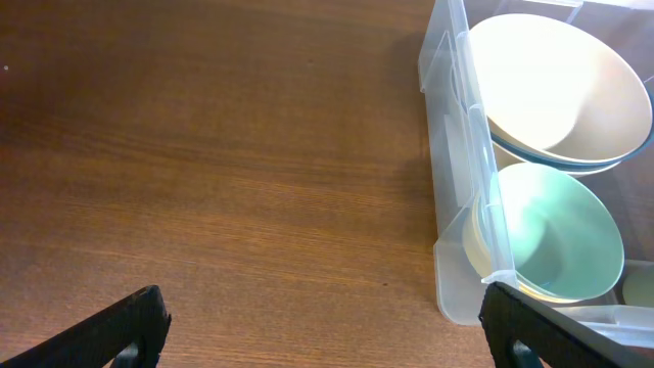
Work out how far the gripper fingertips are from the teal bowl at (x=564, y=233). The straight-line distance between the gripper tips and the teal bowl at (x=564, y=233) is 0.312 metres.
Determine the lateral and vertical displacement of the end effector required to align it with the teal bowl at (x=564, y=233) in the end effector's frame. To center the teal bowl at (x=564, y=233) on the tool axis, the gripper moves 0.225 metres to the right and 0.106 metres down.
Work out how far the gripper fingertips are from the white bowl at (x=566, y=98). The straight-line distance between the gripper tips and the white bowl at (x=566, y=98) is 0.444 metres.
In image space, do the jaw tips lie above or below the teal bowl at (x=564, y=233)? The jaw tips appear below the teal bowl at (x=564, y=233) in the picture.
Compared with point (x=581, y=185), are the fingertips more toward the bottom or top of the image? The fingertips are closer to the bottom edge than point (x=581, y=185).
